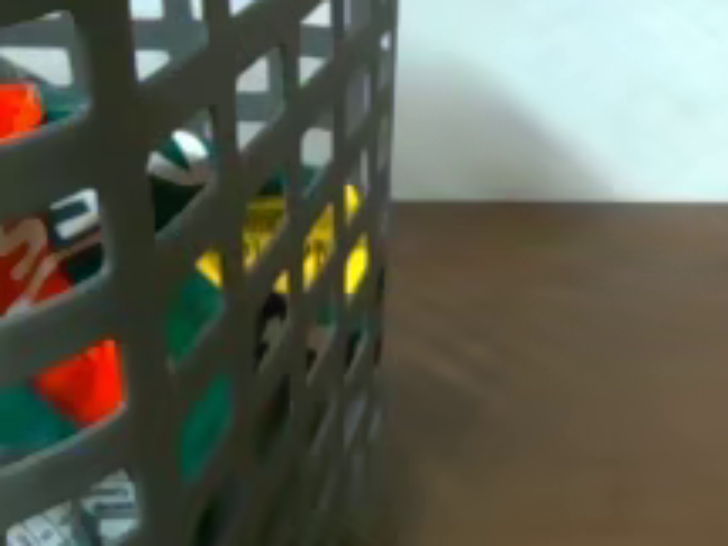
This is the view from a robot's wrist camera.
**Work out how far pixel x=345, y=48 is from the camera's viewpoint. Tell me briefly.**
About 26.0 cm.

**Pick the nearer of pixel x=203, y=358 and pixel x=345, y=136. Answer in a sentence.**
The closer one is pixel x=203, y=358.

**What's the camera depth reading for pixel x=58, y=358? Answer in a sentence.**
I'd estimate 15.1 cm.

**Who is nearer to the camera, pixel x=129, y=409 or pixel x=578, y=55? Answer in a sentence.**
Pixel x=129, y=409 is nearer the lens.

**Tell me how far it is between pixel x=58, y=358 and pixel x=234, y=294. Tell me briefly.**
Around 5.3 cm, point to point.

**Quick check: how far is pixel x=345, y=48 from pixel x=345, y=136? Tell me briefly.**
Roughly 2.4 cm.

